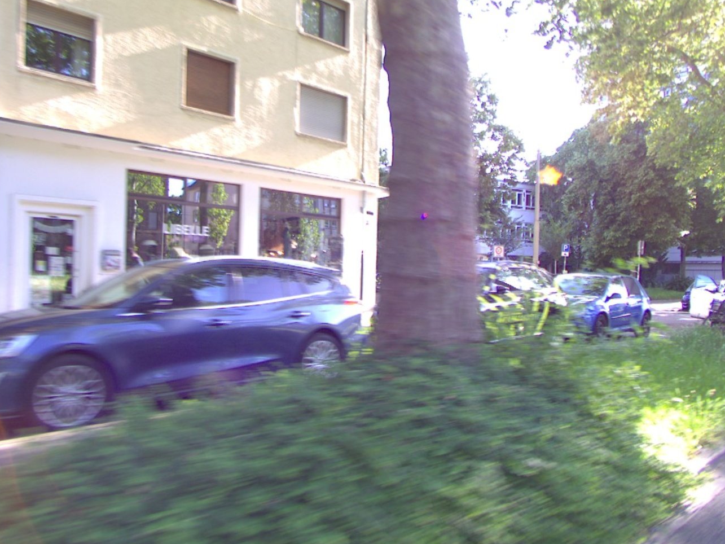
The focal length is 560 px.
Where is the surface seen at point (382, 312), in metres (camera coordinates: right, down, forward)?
(0.14, 0.29, 4.23)

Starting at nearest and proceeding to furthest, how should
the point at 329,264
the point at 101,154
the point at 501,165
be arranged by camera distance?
the point at 329,264 < the point at 101,154 < the point at 501,165

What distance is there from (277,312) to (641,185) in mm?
40734

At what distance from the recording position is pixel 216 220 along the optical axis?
24.3m

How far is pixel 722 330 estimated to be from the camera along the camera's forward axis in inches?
430

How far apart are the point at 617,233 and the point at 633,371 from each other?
37042 mm

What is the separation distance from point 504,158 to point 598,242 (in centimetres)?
1227

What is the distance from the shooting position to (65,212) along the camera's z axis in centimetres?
1209

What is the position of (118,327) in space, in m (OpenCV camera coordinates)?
(-2.08, 0.45, 4.58)

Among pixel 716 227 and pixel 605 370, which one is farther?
pixel 716 227

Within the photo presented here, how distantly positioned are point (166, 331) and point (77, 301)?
3.22 feet

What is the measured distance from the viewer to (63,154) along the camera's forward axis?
11728 mm

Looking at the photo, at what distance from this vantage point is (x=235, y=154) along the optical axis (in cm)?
1492

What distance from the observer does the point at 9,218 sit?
36.1ft

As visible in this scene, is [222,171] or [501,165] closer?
[222,171]

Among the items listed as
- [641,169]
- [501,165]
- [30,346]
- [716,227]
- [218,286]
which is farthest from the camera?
[716,227]

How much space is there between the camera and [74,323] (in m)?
4.36

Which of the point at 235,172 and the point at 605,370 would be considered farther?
the point at 235,172

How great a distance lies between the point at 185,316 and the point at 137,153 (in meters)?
9.34

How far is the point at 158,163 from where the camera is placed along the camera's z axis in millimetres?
13338

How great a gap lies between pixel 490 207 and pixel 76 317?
29.1 meters

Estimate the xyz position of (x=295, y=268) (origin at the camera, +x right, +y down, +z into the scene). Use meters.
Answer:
(-0.76, -0.04, 6.24)

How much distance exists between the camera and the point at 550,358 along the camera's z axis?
8176 millimetres
